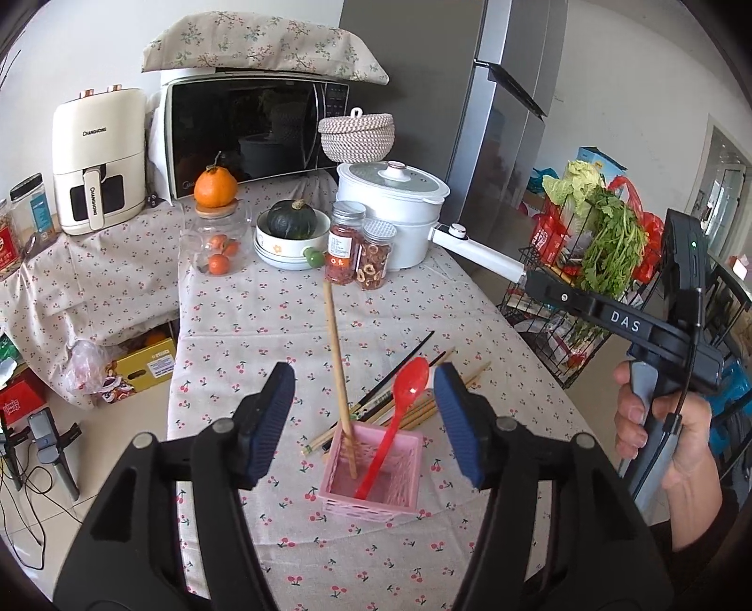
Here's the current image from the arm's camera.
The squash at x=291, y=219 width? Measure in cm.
9.7 centimeters
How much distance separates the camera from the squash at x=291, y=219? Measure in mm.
513 millimeters
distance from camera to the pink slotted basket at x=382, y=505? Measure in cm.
17.6 centimeters
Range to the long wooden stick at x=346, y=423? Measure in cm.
22.1 centimeters
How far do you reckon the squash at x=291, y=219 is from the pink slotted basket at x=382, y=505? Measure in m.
0.475 meters
